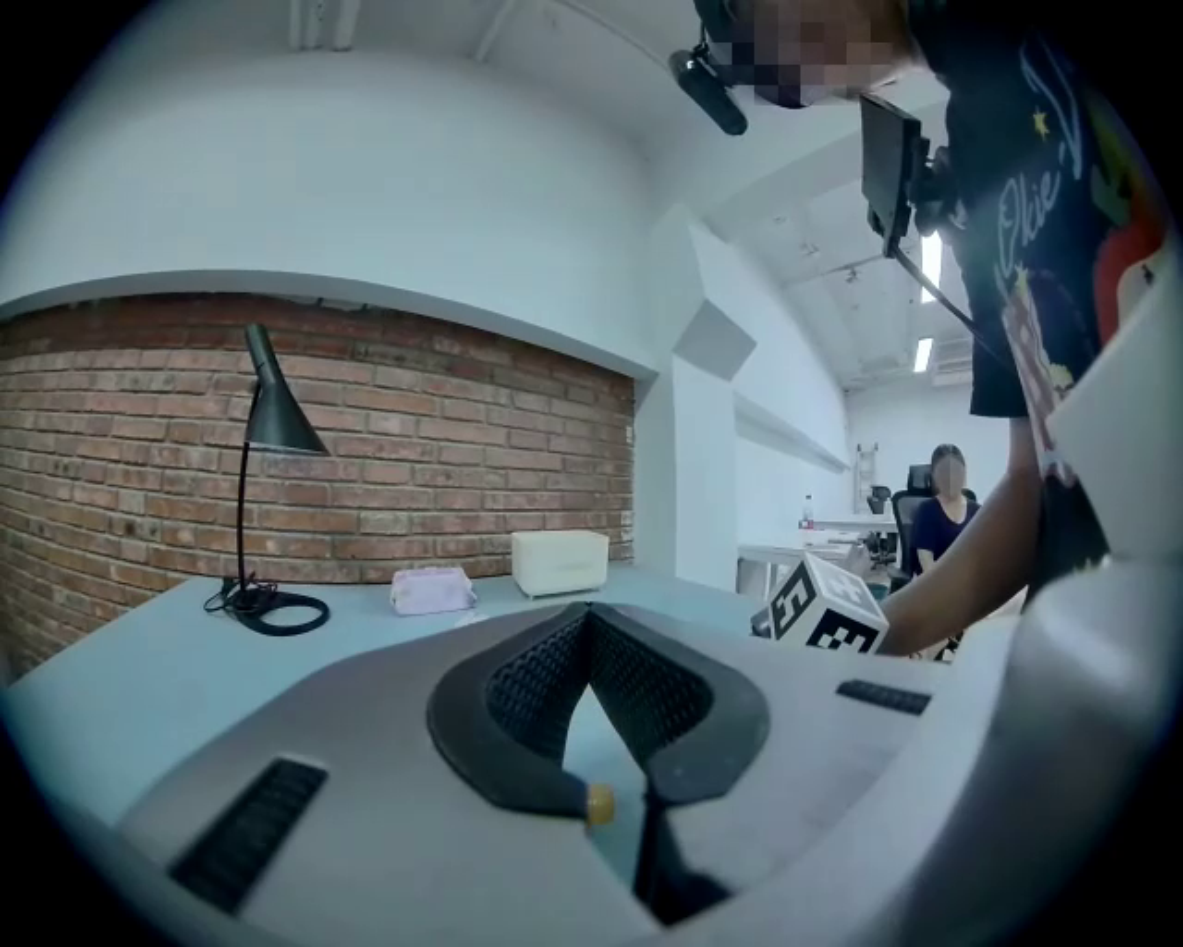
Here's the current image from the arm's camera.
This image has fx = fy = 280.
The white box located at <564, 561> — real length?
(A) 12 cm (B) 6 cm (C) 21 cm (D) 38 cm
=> C
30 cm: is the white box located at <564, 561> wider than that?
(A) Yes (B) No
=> B
